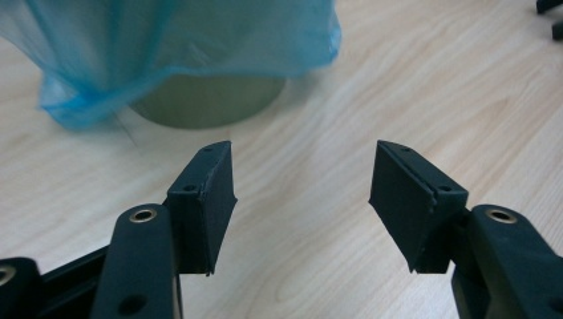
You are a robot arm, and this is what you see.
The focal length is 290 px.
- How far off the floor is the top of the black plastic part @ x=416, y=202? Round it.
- It reaches 4 inches.
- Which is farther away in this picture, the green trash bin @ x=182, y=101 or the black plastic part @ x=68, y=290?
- Probably the green trash bin.
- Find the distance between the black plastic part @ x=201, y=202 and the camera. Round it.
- 4 inches, roughly.
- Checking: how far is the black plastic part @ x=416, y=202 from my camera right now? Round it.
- The camera is 4 inches from the black plastic part @ x=416, y=202.
